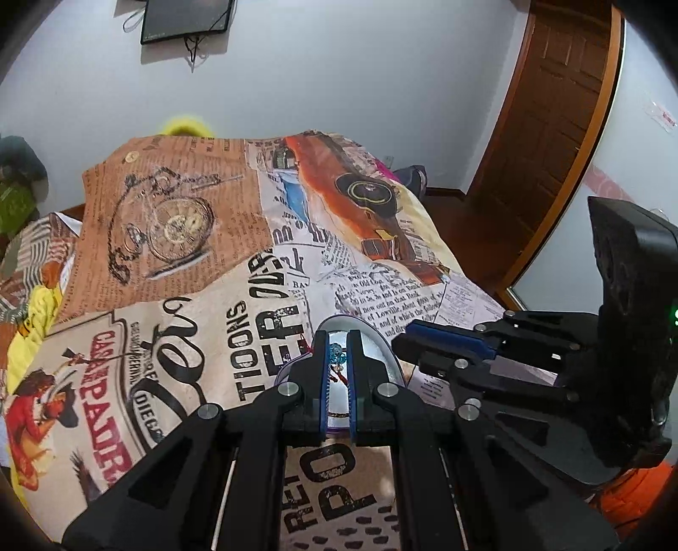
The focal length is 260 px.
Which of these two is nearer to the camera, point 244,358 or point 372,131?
point 244,358

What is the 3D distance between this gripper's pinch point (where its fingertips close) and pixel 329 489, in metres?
0.122

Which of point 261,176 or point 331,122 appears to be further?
point 331,122

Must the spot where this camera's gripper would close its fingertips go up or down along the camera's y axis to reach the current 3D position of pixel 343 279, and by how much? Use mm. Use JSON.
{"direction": "up", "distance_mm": 28}

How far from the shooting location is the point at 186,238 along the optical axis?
387 millimetres

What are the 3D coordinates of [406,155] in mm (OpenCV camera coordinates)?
(456, -806, 1621)

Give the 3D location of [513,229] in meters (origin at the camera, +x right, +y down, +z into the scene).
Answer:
(1.306, -0.326, 1.621)

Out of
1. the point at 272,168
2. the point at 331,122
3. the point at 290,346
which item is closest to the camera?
the point at 290,346

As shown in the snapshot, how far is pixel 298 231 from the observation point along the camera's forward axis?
1.332 feet

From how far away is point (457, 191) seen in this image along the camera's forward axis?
204.4 cm

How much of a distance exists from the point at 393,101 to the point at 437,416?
5.371ft

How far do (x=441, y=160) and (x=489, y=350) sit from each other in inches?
78.64

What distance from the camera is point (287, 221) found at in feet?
1.346

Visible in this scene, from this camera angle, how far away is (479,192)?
1.862 metres

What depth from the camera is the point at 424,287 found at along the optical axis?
0.306 metres

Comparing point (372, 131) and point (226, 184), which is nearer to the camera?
point (226, 184)

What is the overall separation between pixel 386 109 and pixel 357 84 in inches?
9.88

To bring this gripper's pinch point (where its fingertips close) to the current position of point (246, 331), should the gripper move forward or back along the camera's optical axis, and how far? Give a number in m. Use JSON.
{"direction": "forward", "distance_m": 0.084}

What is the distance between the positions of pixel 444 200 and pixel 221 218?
2.003m

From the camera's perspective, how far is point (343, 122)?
50.83 inches

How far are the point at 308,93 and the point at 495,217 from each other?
1612mm

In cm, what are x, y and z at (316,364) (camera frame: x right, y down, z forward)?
(-0.9, 3.5, 9.5)

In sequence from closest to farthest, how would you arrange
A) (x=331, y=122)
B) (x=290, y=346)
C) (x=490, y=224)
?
(x=290, y=346), (x=331, y=122), (x=490, y=224)

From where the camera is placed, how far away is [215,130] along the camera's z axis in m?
1.041

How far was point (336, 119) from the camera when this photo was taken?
126.1cm

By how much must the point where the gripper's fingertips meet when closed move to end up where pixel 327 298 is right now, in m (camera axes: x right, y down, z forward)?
(-0.012, -0.009, 0.133)

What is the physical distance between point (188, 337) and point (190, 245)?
20.9cm
